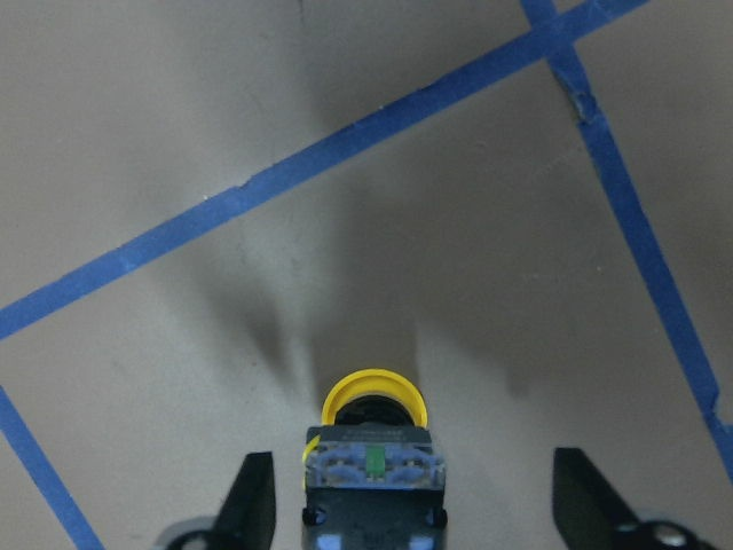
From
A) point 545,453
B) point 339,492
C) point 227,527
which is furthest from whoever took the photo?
point 545,453

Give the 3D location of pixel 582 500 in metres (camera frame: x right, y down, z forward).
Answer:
(0.047, 0.051, 0.121)

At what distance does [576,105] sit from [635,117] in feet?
0.068

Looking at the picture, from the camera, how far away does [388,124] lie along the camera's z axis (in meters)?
0.186

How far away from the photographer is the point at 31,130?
188 mm

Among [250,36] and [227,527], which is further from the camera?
[250,36]

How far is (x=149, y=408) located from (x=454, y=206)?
139 millimetres

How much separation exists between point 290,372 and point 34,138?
0.406ft

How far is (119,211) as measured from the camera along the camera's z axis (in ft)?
0.633

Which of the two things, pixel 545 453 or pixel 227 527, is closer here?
pixel 227 527

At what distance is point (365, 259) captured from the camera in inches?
7.67

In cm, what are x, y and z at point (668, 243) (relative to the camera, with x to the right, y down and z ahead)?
(10.5, -1.1, 19.2)

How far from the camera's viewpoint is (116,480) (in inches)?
8.41

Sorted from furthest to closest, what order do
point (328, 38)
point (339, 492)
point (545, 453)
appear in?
point (545, 453) → point (328, 38) → point (339, 492)

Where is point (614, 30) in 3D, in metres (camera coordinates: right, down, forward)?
(0.080, -0.082, 0.179)

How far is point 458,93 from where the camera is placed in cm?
18.3

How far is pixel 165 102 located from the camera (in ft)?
0.610

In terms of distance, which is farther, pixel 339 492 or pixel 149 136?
pixel 149 136

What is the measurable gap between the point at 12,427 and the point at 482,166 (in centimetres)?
20.6

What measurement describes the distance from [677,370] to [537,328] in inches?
2.19

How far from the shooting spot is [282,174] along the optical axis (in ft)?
0.621

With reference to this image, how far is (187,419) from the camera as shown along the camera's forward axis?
0.208m

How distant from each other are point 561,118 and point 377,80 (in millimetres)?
65
